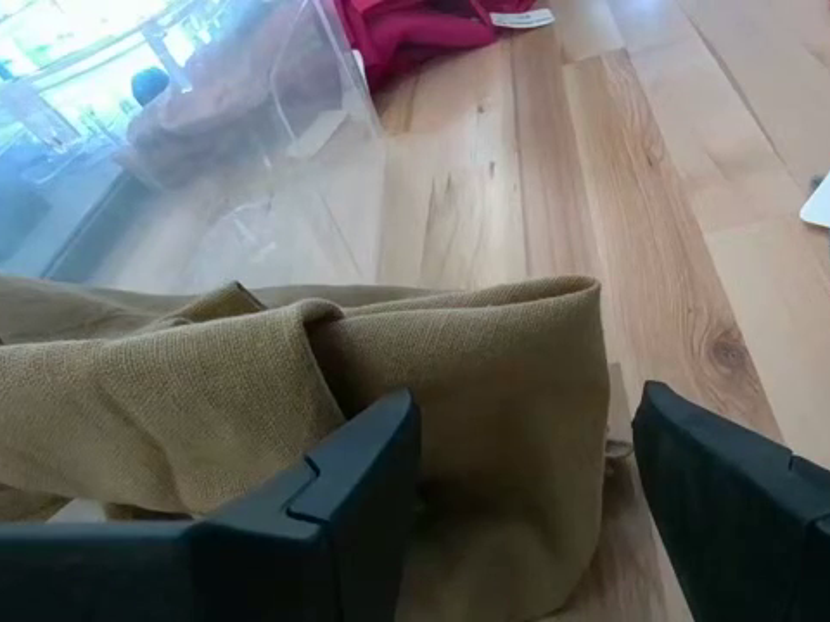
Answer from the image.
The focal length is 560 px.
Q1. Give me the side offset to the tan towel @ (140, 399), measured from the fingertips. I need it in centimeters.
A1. 8.1 centimeters left.

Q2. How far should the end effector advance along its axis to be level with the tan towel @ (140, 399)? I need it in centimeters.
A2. 0.9 centimeters.

